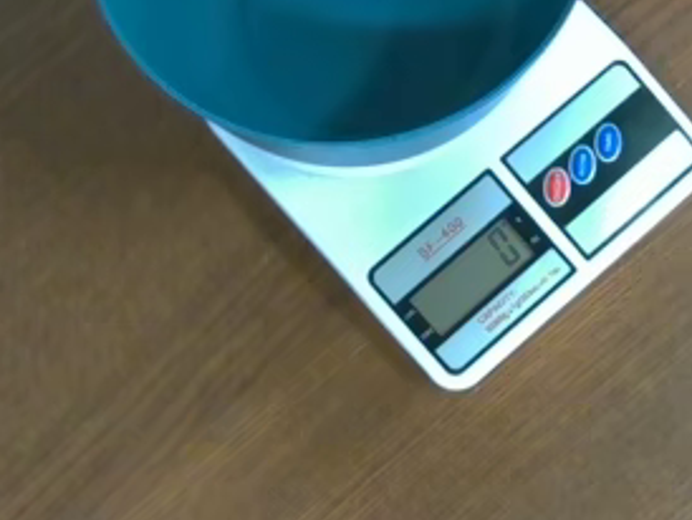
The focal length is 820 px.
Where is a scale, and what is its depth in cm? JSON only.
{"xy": [471, 230], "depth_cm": 33.5}
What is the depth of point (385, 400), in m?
0.35
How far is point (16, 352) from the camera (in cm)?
35.2
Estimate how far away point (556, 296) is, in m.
0.34
